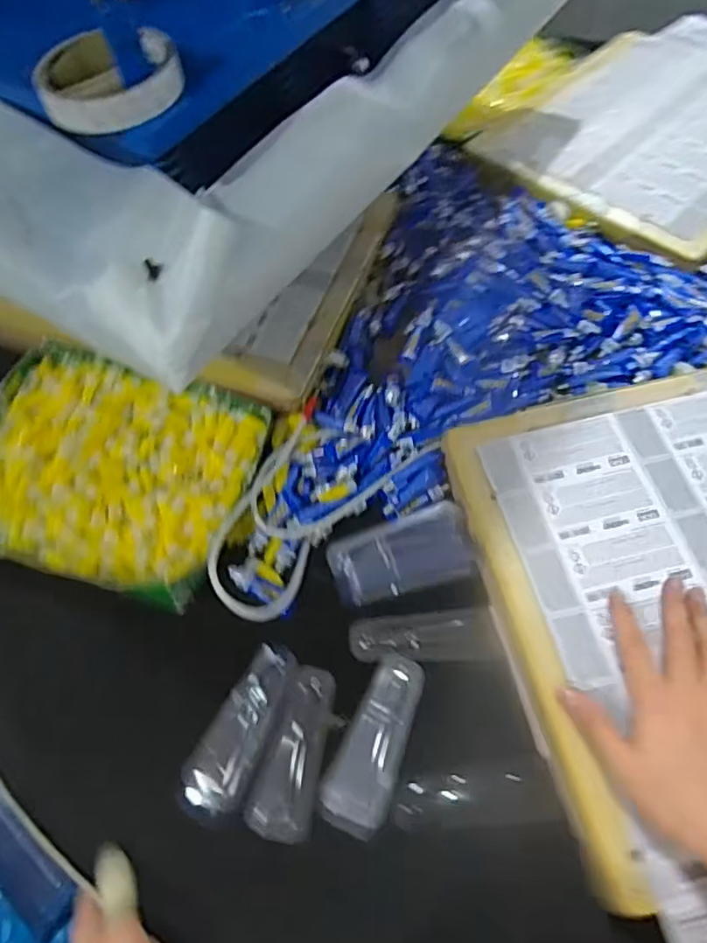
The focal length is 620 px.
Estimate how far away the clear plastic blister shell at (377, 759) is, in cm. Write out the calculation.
Edges: (402, 657), (343, 832)
Real size ≈ 12.8 cm
Size in pixels = √((402 − 343)² + (832 − 657)²) = 185 px
Distance from the camera = focal length × real size / size in pixels = 620 × 12.8 / 185 = 42.9 cm
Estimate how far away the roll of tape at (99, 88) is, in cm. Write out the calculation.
Edges: (31, 80), (185, 80)
Real size ≈ 9.7 cm
Size in pixels = 185 − 31 = 154 px
Distance from the camera = focal length × real size / size in pixels = 620 × 9.7 / 154 = 39.1 cm
